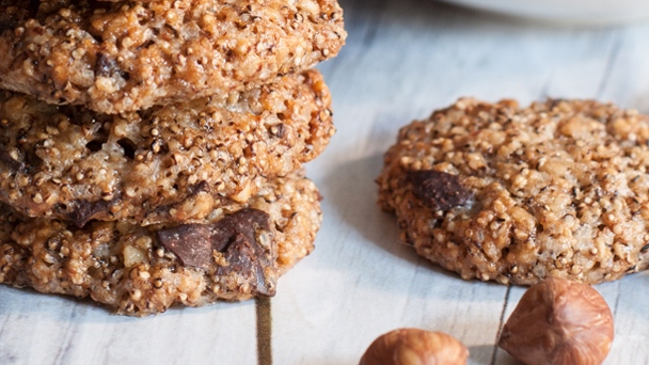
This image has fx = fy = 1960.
What's the real length of the chocolate chunk located at 226,246, longest dimension?
Answer:
2 centimetres end to end.
Please report the distance between the lens and the hazelnut located at 559,329.
Answer:
Depth: 28 centimetres.
